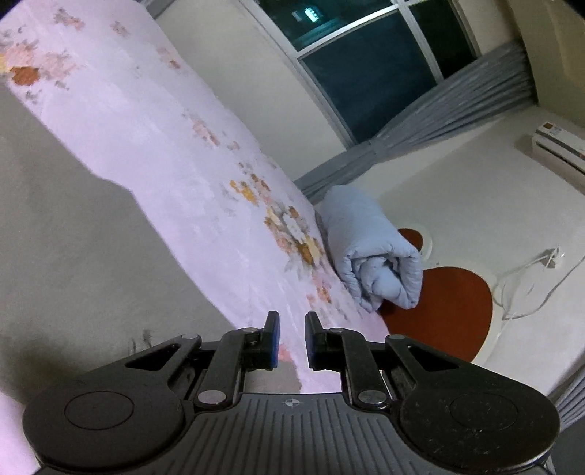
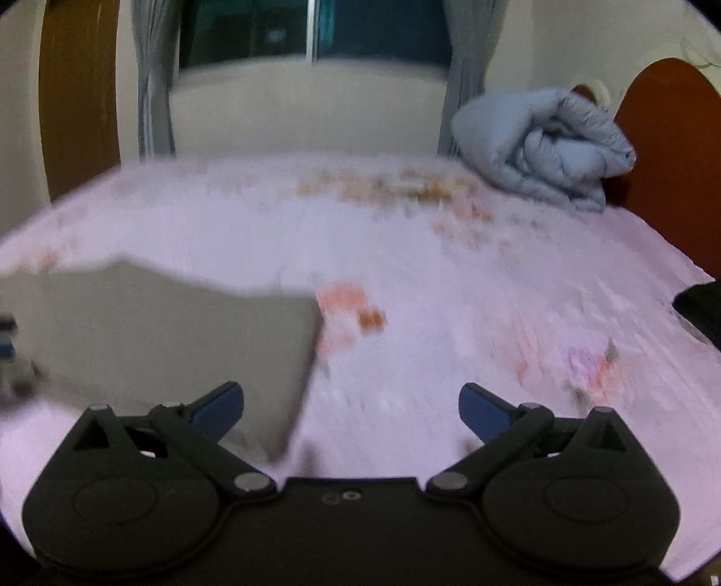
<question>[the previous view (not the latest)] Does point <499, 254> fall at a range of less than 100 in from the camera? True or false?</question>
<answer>True.</answer>
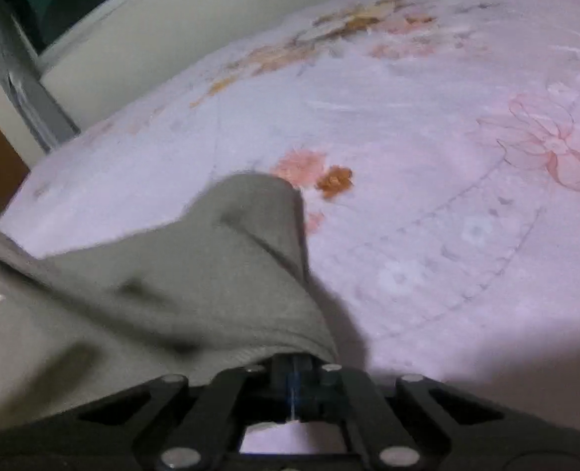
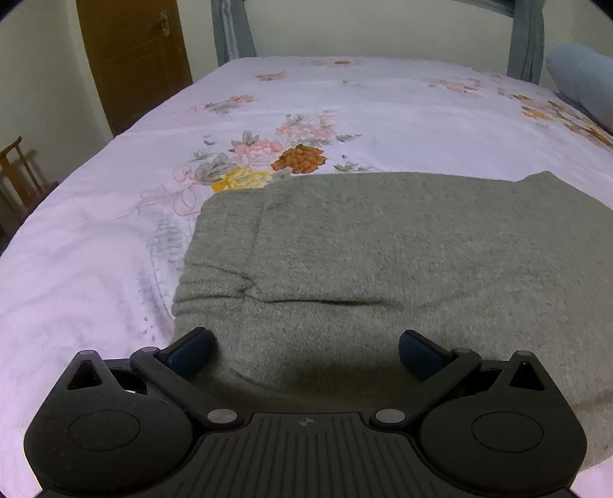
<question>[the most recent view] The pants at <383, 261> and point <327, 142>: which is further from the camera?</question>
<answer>point <327, 142></answer>
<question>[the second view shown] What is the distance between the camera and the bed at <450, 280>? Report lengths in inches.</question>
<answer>15.7</answer>
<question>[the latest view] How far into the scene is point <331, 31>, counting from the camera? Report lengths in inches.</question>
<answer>45.4</answer>
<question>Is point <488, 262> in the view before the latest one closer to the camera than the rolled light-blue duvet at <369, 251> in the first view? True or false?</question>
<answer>True.</answer>
